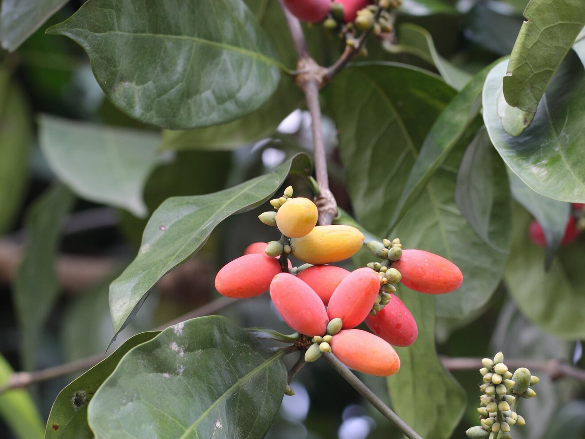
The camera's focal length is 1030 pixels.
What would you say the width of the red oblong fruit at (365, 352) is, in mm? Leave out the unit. 11
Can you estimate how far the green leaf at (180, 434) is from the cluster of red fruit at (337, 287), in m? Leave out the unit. 0.06
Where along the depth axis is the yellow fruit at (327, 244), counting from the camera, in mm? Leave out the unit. 313
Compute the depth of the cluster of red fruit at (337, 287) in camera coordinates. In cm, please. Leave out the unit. 31
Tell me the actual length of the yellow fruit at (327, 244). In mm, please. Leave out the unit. 23
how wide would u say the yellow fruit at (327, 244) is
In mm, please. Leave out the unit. 11
